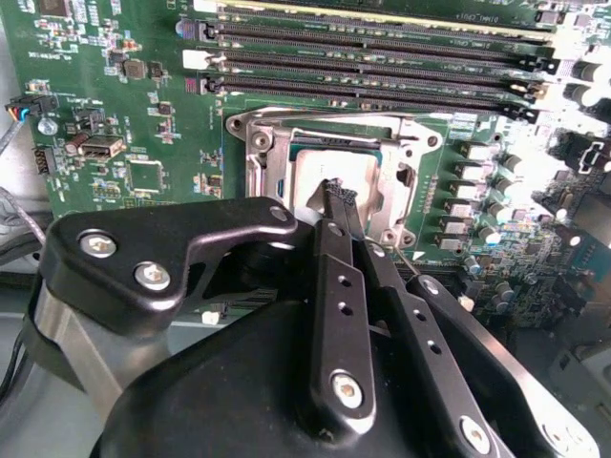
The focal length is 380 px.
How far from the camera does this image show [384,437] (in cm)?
6.6

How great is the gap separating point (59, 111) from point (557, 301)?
296 millimetres

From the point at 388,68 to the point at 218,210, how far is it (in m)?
0.108

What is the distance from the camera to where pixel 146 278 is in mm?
69

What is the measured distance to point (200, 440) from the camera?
5.3cm

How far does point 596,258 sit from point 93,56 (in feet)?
0.910

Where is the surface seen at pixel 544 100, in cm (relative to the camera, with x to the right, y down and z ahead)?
(10.1, -5.3, 15.7)

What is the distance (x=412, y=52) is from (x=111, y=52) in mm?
129

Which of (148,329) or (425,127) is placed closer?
(148,329)

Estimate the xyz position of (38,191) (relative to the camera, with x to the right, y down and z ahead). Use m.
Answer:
(-0.148, -0.020, 0.207)

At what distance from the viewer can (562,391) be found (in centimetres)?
20.2

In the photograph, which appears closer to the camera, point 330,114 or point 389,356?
point 389,356

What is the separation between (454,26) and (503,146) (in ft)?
0.211

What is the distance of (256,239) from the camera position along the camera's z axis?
0.338 ft

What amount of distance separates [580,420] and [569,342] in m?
0.053

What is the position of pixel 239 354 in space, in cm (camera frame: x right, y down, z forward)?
(-1.2, 2.3, 6.9)

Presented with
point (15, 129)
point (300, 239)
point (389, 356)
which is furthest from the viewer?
point (15, 129)

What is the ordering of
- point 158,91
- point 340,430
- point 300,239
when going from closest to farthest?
1. point 340,430
2. point 300,239
3. point 158,91

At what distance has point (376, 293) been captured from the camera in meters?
0.105

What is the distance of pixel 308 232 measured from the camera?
12.3cm

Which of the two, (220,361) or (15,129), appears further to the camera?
(15,129)

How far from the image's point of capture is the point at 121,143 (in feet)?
0.588

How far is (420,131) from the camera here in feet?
0.590
